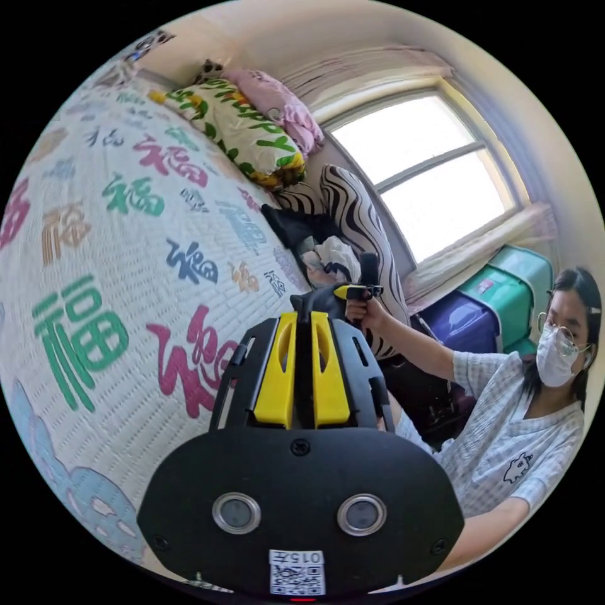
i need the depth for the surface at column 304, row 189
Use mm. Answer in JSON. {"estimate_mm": 1056}
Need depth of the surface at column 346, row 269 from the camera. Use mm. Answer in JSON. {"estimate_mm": 736}
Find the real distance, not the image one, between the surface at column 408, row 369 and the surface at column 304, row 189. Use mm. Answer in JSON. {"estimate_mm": 1341}
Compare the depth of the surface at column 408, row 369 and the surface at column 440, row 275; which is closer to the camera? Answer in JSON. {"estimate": "surface at column 408, row 369"}
